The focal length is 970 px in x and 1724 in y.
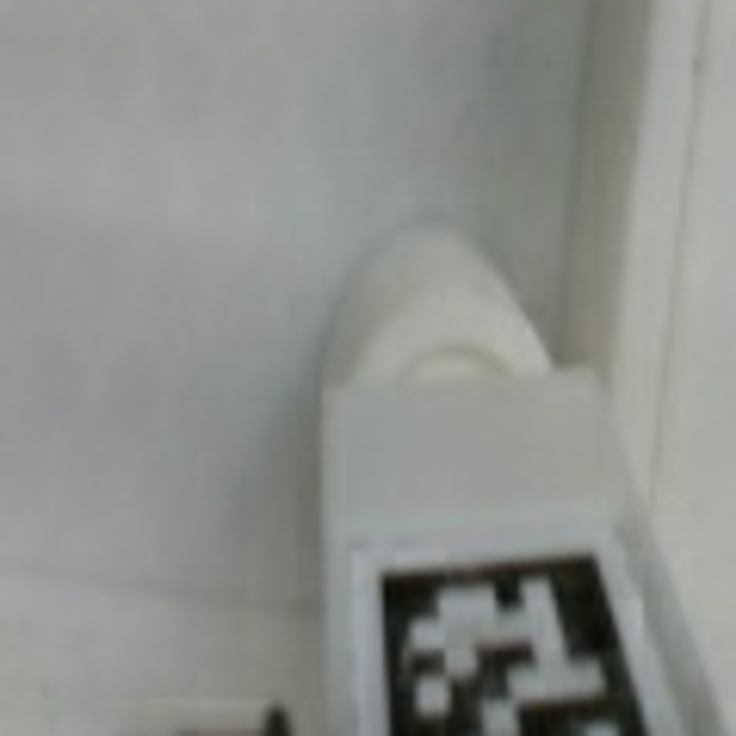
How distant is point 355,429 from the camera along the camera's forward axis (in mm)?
88

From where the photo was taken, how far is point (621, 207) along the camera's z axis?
0.120 metres

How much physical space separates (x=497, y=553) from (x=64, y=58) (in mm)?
83

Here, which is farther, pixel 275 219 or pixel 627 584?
pixel 275 219

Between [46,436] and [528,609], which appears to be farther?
[46,436]

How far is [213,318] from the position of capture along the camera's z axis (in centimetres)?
14.1

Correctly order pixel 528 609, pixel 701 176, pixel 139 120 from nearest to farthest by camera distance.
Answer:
pixel 528 609 → pixel 701 176 → pixel 139 120

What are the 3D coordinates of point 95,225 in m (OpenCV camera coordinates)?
(-0.037, -0.011, 0.138)

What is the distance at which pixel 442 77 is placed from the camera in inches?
5.43

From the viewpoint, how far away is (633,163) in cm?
11.6

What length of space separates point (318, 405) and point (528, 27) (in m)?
0.043

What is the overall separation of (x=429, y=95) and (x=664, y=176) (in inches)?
1.43

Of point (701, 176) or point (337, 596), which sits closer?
point (337, 596)

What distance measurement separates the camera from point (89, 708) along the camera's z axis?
123 mm

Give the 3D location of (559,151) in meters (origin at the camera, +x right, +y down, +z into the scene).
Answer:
(0.028, -0.018, 0.140)

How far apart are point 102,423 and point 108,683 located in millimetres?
24

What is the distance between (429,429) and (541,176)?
0.196ft

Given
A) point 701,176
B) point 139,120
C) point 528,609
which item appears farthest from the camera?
point 139,120

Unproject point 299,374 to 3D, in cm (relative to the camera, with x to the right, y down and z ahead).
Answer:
(-1.0, 0.0, 14.3)

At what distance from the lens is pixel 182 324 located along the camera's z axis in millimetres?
141

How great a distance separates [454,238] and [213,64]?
3.6cm

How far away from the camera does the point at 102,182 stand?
5.41 inches

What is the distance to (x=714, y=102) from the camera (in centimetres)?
11.5
